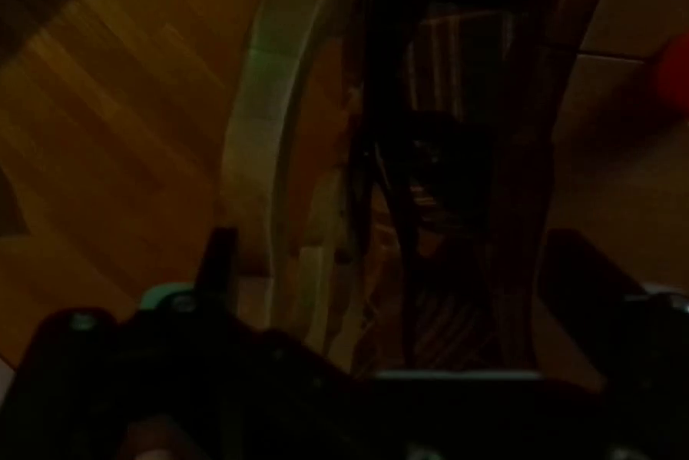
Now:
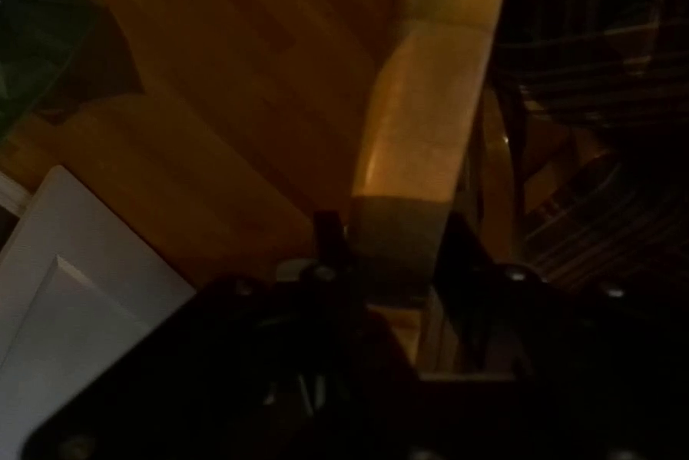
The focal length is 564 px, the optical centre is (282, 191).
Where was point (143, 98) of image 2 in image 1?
[27, 239]
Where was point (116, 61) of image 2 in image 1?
[1, 205]
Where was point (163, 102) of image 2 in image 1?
[47, 242]
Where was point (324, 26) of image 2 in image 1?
[189, 171]
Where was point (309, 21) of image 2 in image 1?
[175, 167]
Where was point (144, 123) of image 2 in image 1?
[29, 263]
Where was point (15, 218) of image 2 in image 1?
out of view
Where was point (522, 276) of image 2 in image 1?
on the gripper
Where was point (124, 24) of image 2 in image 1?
[8, 171]
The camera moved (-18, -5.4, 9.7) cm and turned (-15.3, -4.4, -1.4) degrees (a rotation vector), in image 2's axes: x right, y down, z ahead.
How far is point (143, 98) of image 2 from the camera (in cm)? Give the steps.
Same point in image 1: (27, 239)
Lens distortion: small
Corrected for the turn = (27, 239) rotated by (15.3, 4.4, 1.4) degrees = (75, 82)
Parallax in x = 75 - 143 = -68 px
Pixels from centre = 75 - 282 = -207 px
Depth = (focal length × move right - pixels from centre × move ahead) / parallax = (564 × (-18) - (-207) × 9.7) / (-68) = (-10152 - (-2007.9)) / (-68) = -8144.1 / (-68) = 119.8 cm
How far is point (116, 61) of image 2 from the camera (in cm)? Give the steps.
Same point in image 1: (1, 205)
Lens distortion: small
Corrected for the turn = (1, 205) rotated by (15.3, 4.4, 1.4) degrees = (47, 47)
Parallax in x = 47 - 116 = -69 px
Pixels from centre = 47 - 282 = -235 px
Depth = (focal length × move right - pixels from centre × move ahead) / parallax = (564 × (-18) - (-235) × 9.7) / (-69) = (-10152 - (-2279.5)) / (-69) = -7872.5 / (-69) = 114.1 cm
